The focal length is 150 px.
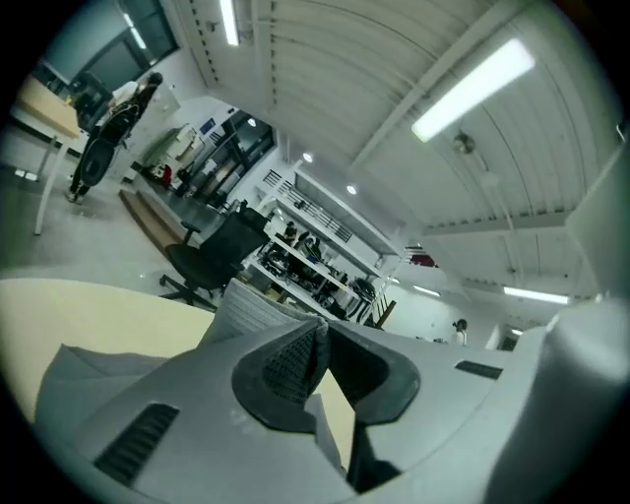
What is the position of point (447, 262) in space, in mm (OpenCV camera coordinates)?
(2932, 286, 2766)

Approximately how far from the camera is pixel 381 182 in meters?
2.420

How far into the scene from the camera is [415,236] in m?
2.633

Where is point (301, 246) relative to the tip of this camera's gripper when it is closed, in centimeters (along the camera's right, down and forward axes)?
(-23.8, -9.8, 187.4)

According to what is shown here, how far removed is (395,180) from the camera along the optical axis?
84.99 inches

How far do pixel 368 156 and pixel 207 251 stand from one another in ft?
8.343

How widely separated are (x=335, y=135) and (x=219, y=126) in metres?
3.595

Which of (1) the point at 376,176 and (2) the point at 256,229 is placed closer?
(2) the point at 256,229

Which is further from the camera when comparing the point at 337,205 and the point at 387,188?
the point at 387,188

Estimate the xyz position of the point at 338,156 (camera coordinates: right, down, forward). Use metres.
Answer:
(0.334, -1.628, 2.314)

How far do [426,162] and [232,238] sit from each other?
2.462 m

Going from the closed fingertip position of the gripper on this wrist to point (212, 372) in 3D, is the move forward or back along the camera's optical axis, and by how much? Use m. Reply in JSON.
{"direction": "back", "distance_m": 0.046}

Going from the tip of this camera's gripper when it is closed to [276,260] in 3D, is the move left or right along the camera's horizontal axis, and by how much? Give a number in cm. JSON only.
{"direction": "left", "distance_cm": 52.0}

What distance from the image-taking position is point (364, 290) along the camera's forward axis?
1842 millimetres

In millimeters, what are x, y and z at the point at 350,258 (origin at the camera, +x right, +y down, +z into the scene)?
(459, 122, 2092)

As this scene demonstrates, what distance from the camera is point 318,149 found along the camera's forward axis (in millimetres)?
2254

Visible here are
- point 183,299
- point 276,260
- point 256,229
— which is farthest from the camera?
point 276,260

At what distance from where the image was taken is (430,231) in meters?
2.436

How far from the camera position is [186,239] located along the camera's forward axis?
103.8 cm

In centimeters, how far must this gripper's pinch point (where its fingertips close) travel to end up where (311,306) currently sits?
172.3

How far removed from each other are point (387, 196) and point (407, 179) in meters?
0.539

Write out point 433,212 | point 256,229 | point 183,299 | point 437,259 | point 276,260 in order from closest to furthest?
point 183,299 < point 256,229 < point 276,260 < point 433,212 < point 437,259

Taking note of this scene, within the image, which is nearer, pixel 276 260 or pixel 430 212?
pixel 276 260

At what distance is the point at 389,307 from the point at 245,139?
8.200 metres

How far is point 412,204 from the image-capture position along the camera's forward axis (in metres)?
2.334

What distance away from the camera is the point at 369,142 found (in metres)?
1.615

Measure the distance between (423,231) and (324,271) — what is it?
225.4 cm
